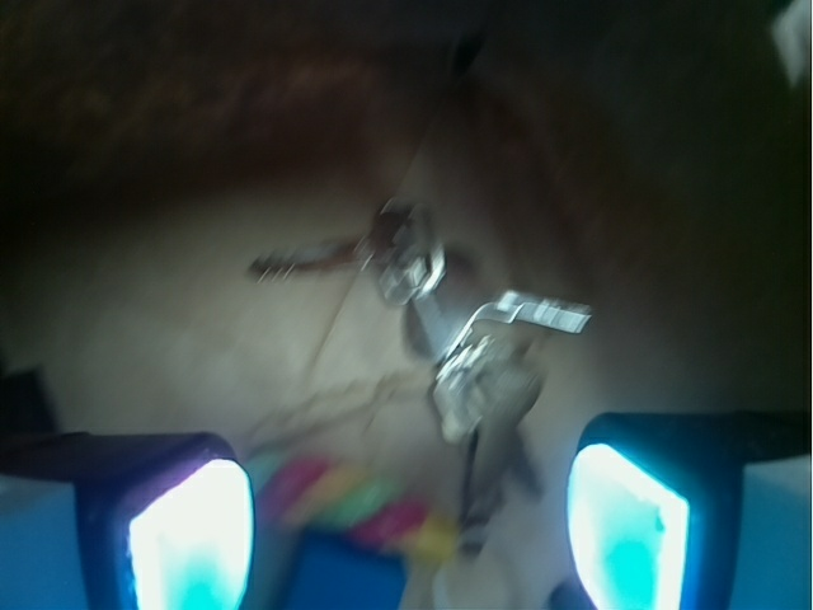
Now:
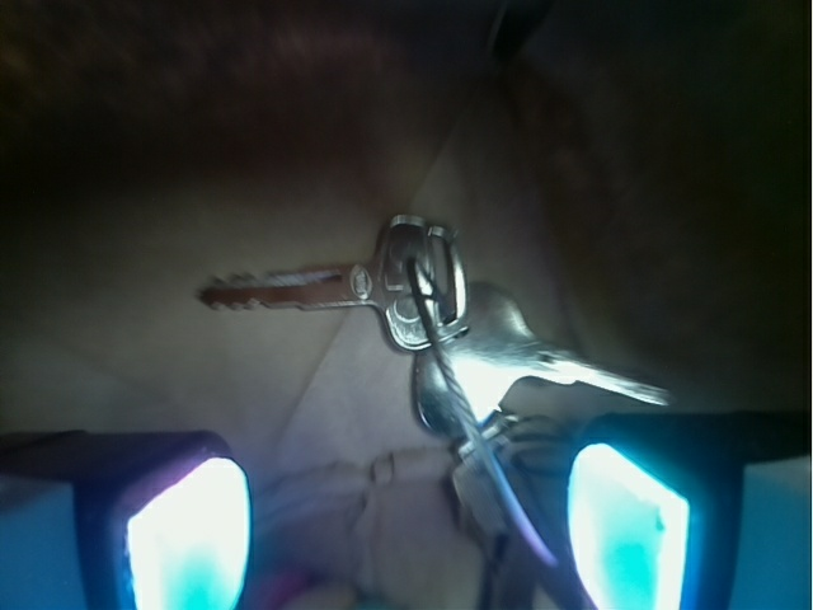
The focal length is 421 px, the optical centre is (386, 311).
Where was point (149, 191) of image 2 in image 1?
[204, 197]
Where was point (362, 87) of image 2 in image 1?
[354, 106]
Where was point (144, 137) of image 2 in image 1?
[197, 158]
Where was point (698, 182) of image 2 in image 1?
[602, 162]
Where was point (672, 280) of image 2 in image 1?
[596, 237]
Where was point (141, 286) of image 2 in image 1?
[205, 266]
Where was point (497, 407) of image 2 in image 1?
[467, 338]
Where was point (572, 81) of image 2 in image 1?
[509, 92]
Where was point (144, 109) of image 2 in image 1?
[195, 137]
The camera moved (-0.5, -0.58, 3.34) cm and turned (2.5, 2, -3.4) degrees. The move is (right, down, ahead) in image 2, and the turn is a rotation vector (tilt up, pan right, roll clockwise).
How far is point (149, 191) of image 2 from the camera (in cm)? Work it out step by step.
In image 1: (204, 197)
Lens distortion: too large to triangulate
Depth ≈ 8.6 cm
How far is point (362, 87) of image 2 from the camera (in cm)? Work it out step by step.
In image 1: (354, 106)
Lens distortion: small
Without the rotation = (354, 106) rotated by (-2.5, -2, 3.4) degrees = (351, 126)
Disparity in y = 126 − 87 = 39 px
Pixels from centre = 126 − 311 = -185 px
Depth = (focal length × move down − pixels from centre × move ahead) ÷ disparity = (421 × (-0.58) − (-185) × 3.34) ÷ 39 = (-244.18 − (-617.9)) ÷ 39 = 373.72 ÷ 39 = 9.6 cm
